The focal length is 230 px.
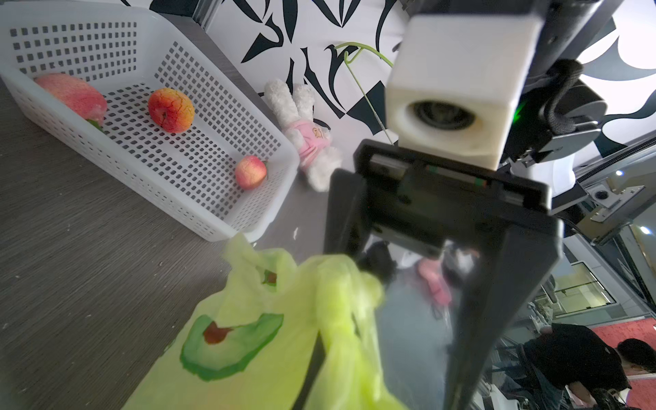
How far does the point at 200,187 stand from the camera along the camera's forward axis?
0.41 metres

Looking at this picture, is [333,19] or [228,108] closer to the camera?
[228,108]

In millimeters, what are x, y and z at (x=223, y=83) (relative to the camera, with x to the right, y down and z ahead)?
(-216, -208, 446)

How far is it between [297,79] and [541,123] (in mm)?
677

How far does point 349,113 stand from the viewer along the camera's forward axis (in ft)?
2.37

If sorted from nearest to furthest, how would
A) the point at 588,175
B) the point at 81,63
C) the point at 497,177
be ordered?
1. the point at 497,177
2. the point at 81,63
3. the point at 588,175

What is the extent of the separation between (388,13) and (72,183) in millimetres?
691

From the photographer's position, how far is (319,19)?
2.054 ft

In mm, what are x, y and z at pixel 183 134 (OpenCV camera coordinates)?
(-289, -114, 440)

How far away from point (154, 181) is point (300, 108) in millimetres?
476

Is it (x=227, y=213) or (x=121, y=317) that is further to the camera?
(x=227, y=213)

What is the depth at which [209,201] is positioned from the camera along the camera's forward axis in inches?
16.22

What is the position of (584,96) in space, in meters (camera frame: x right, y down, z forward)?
(0.178, -0.067, 0.163)

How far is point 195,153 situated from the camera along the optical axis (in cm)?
43.6

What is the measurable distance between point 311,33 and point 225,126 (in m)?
0.37

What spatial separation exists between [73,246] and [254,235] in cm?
19.7

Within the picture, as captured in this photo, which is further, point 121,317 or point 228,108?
point 228,108

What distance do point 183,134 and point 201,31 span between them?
16.54 inches

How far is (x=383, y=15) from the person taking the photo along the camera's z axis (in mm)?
584

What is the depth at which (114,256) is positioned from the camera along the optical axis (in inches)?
11.22

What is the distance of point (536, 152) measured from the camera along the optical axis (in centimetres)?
17.8

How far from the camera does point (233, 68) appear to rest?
0.68 metres

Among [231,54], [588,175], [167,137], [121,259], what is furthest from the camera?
[231,54]
